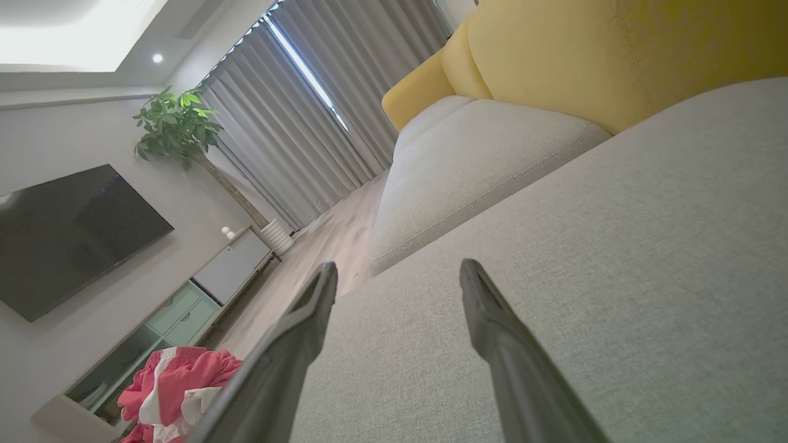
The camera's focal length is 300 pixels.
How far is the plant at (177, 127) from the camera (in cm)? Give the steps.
Physical span ≈ 80.5 cm
Endpoints: (136, 155), (207, 108)
Apparent span = √((207 - 136)² + (155 - 108)²) = 85 px
Depth = focal length · physical span / apparent span = 300 · 80.5 / 85 = 284.1 cm
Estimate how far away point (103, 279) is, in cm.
203.6
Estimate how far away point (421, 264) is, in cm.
41.5
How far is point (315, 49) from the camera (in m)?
3.239
